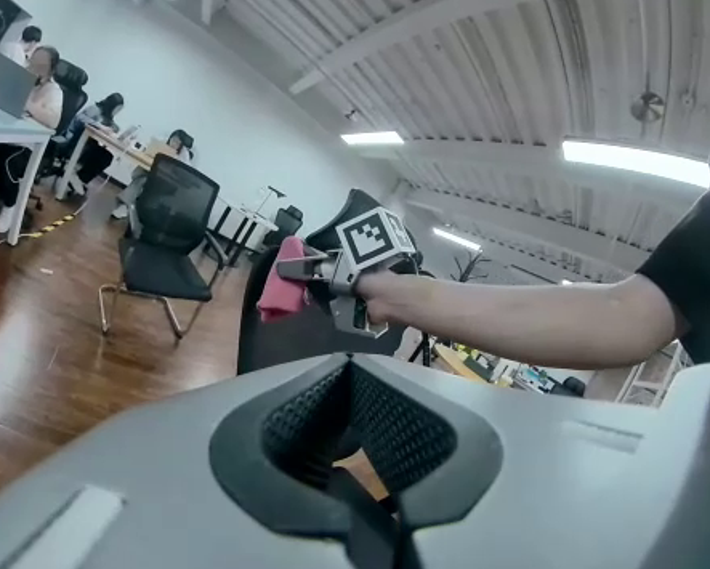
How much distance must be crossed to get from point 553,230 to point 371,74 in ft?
10.785

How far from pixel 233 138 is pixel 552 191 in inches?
173.32

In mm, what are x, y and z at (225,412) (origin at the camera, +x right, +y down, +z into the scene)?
(-40, 42, 68)

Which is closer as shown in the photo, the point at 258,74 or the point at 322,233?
the point at 322,233

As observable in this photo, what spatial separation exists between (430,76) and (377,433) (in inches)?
111.78

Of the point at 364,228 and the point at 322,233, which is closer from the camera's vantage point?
the point at 364,228

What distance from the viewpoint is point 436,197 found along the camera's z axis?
439.3cm

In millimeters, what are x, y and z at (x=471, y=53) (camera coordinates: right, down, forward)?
(1000, -1834, 1326)

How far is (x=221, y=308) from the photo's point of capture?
2.070 metres

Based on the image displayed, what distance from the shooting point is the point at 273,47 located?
235.4cm

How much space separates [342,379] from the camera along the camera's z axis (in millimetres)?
105

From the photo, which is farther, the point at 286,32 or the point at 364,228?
the point at 286,32

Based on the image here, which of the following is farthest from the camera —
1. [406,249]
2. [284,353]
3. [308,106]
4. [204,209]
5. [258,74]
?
[308,106]

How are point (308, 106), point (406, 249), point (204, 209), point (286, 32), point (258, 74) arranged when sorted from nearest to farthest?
point (406, 249), point (204, 209), point (286, 32), point (258, 74), point (308, 106)

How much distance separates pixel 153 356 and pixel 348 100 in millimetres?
3648

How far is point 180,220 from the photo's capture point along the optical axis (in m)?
1.243

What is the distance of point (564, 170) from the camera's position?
1740 mm

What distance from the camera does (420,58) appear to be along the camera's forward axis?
5.414 ft

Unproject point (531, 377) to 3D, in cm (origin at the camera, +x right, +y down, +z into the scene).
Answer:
(260.2, 146.5, 316.3)

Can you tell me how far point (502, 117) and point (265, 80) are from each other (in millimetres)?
3288

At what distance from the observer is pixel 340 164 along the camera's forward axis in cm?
400.9

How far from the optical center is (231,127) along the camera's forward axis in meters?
2.774

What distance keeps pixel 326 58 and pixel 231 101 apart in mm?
1579
